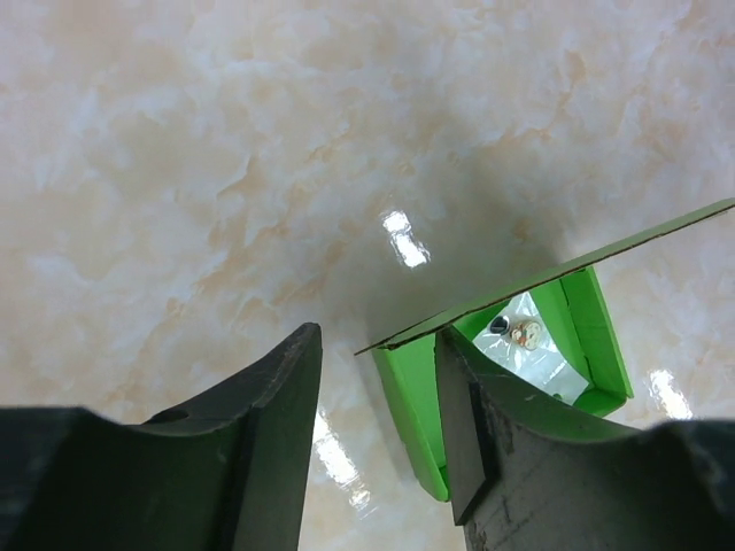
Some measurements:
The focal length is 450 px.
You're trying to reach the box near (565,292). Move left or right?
Hmm, right.
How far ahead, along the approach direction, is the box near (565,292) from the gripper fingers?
That'd be 3.3 inches.
